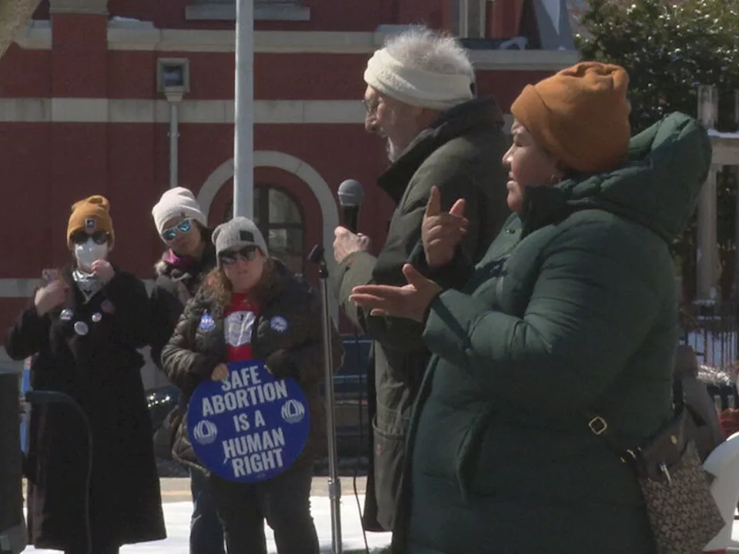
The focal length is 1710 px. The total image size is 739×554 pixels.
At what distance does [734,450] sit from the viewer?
407 cm

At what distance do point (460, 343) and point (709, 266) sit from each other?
25582 mm

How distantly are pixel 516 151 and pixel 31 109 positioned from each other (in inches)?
813

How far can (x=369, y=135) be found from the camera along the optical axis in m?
24.5

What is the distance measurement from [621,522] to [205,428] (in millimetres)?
3326

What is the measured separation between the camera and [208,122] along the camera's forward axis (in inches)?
938

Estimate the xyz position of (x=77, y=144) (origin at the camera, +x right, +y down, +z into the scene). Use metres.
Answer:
(-4.04, -1.84, 23.70)

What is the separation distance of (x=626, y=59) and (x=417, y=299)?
94.6 feet

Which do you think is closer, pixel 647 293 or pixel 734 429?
pixel 647 293

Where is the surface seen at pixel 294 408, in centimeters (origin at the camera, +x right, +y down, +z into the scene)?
(-29, 51, 666)

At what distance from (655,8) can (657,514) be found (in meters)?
30.0

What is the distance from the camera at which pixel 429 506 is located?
3651 millimetres

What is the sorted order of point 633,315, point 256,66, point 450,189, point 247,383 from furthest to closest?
point 256,66
point 247,383
point 450,189
point 633,315

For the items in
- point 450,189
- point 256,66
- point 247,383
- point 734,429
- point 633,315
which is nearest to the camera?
point 633,315

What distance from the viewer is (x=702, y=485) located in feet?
12.0

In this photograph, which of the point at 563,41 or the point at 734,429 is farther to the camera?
the point at 563,41

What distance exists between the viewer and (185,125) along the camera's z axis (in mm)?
23839

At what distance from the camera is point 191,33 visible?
2351cm

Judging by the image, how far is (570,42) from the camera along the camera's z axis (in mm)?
25487

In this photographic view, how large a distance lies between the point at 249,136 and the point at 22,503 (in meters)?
13.2

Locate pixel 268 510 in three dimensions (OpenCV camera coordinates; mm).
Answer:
(-386, 891, 6524)

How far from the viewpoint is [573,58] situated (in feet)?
80.4

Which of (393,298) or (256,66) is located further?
(256,66)
